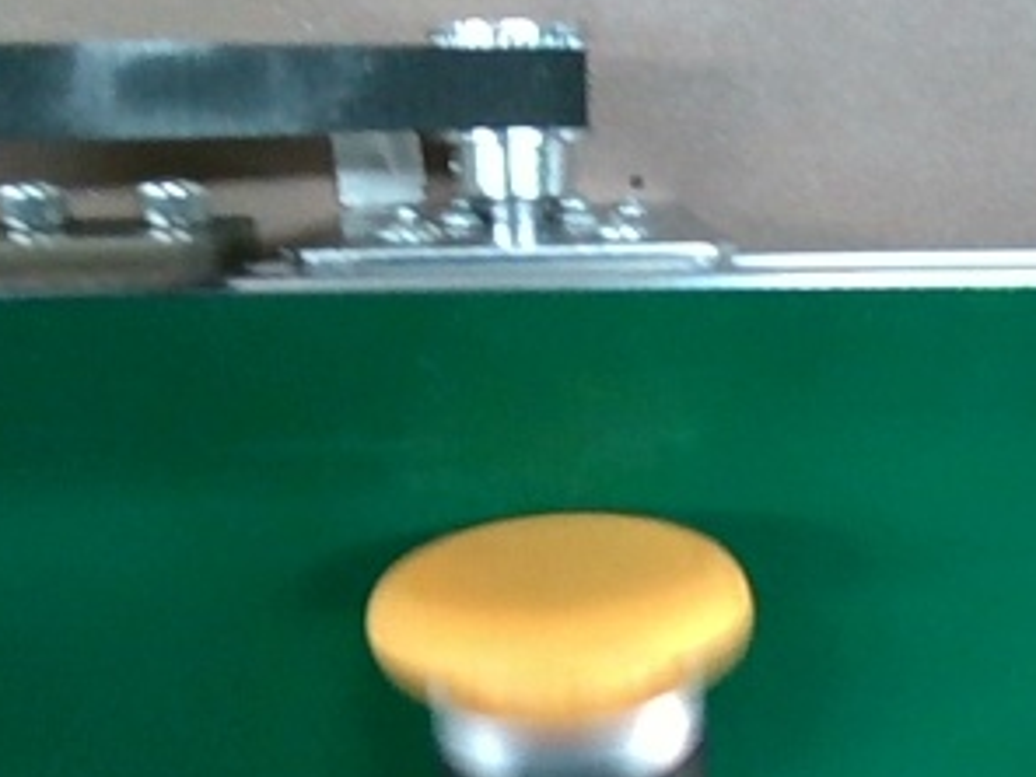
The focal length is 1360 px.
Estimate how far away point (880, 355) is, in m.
0.154
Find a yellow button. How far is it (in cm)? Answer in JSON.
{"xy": [561, 617], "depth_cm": 12.6}
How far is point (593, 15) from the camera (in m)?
0.203
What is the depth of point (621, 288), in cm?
14.8
